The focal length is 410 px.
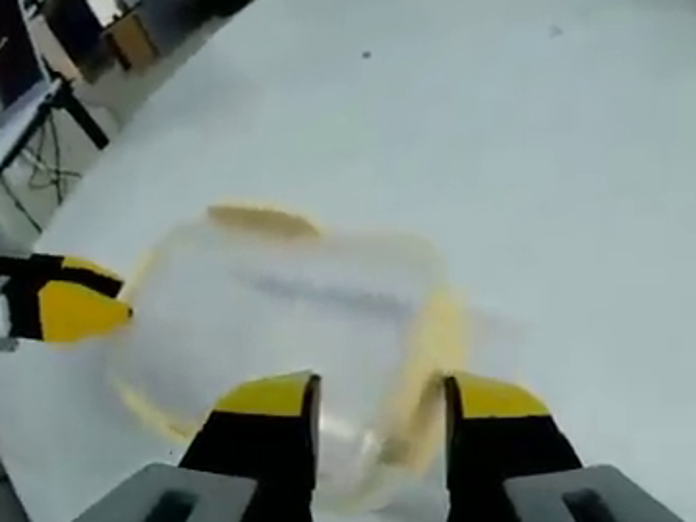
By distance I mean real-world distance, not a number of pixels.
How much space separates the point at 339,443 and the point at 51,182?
1.048 meters

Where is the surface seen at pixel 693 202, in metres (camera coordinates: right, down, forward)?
(0.198, -0.025, 0.174)

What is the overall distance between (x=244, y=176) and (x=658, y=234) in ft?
1.078

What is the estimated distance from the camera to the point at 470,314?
0.205 m

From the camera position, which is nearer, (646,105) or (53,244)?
(646,105)

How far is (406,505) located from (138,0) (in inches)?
229.05

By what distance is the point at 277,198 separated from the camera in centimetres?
32.5

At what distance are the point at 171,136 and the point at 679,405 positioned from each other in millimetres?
589

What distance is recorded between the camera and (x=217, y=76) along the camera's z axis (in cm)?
57.9

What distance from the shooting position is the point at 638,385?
0.146 meters

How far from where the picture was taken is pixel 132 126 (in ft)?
2.053

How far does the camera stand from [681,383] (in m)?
0.135

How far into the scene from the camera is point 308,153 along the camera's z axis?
0.342 m

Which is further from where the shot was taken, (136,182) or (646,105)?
(136,182)

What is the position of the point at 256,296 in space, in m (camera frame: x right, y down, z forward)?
(-0.062, 0.025, 0.272)

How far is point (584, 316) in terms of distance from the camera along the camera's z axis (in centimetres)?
17.6

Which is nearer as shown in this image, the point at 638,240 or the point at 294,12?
the point at 638,240
